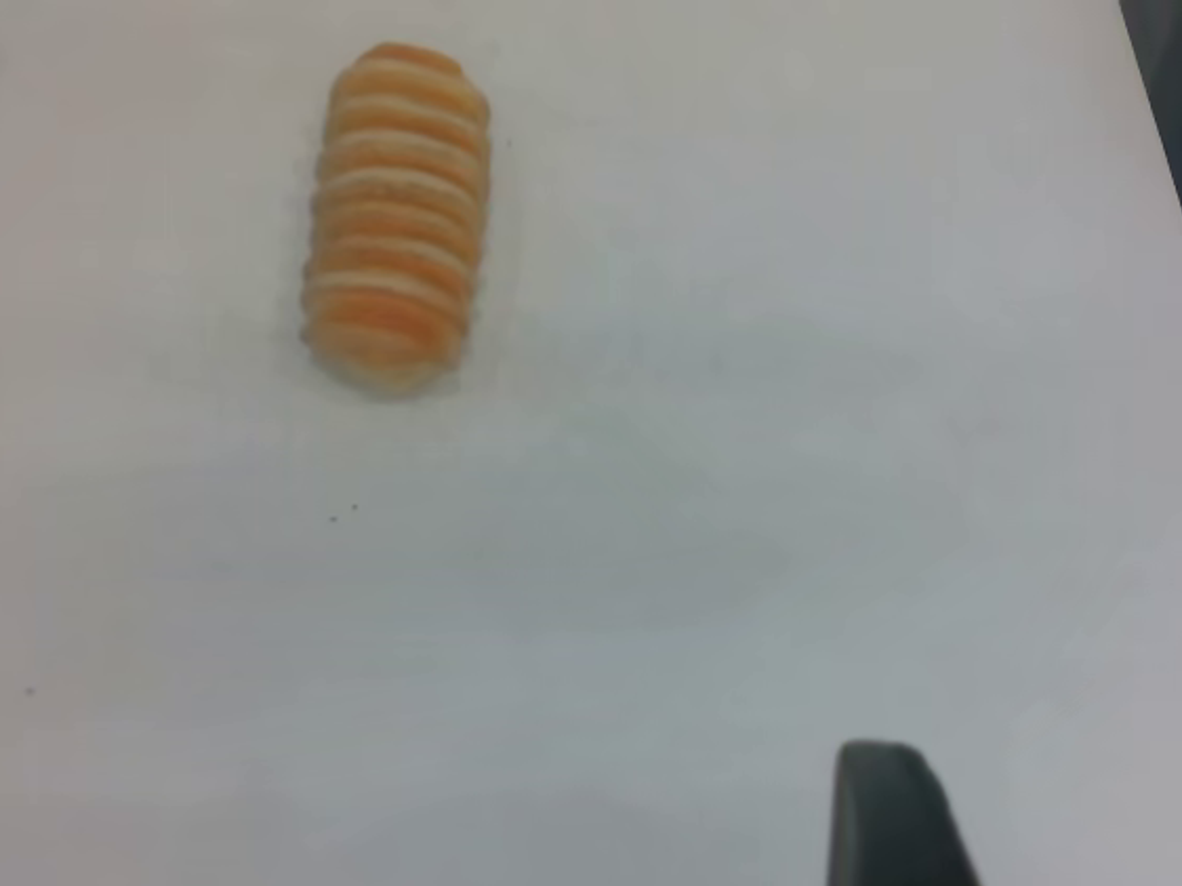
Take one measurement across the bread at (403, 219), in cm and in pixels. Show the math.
Physical size ~ 6.4 cm
Opposite edges: (312, 209), (484, 228)
Apparent size = sqrt((484 - 312)**2 + (228 - 209)**2) = 173 px
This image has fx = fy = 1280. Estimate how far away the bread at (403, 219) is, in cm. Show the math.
Depth = focal length * physical size / apparent size = 1280 * 6.4 / 173 = 47.4 cm
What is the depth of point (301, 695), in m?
0.43
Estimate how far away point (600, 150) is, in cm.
54.0
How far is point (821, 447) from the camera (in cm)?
48.6
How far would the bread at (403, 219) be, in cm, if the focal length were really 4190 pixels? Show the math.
Depth = focal length * physical size / apparent size = 4190 * 6.4 / 173 = 155.0 cm
